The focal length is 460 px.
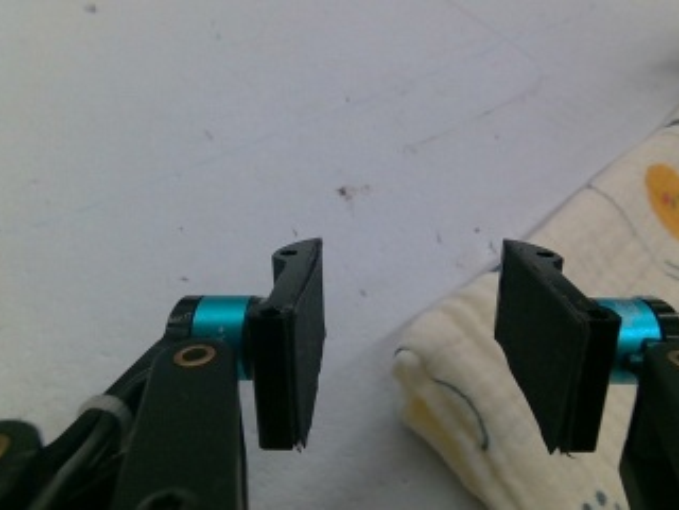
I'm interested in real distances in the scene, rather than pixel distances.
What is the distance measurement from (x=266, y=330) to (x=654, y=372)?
58mm

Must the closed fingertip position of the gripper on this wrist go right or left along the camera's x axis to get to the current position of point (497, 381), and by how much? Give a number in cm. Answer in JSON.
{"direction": "right", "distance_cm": 2.0}

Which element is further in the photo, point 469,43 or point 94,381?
point 469,43

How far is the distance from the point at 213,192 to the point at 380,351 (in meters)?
0.081

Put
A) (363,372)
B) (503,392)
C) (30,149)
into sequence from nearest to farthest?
(503,392) < (363,372) < (30,149)

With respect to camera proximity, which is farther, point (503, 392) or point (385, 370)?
point (385, 370)

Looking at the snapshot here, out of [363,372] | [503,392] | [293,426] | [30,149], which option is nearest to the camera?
[293,426]

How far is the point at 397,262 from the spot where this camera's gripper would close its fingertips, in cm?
4.6

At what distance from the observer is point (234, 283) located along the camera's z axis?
0.145m

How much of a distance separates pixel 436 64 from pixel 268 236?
147 mm

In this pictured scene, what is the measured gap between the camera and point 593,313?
0.229ft

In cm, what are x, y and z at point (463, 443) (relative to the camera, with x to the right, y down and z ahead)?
(3.2, 4.8, 11.5)

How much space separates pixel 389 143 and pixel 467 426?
0.123 m

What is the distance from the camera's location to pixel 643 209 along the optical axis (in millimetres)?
188

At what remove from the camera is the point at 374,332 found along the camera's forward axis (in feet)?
0.464

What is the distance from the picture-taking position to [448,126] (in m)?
0.210

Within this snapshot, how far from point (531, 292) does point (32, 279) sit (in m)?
0.134

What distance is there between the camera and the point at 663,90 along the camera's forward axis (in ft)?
0.876

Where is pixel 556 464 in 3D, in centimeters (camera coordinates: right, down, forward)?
(4.9, 4.7, 10.0)

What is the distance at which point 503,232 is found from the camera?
0.574 ft

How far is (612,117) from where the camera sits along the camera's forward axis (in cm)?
23.9

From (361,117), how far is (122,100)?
97 millimetres

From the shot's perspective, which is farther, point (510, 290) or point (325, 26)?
point (325, 26)

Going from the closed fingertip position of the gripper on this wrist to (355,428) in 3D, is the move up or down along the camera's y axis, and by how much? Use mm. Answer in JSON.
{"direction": "down", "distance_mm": 39}

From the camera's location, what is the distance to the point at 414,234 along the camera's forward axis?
0.167 metres

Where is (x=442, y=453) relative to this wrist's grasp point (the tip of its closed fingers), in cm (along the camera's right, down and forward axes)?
(1.0, 4.5, 0.6)

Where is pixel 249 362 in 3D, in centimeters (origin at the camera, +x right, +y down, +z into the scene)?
(-1.5, 1.8, 7.8)
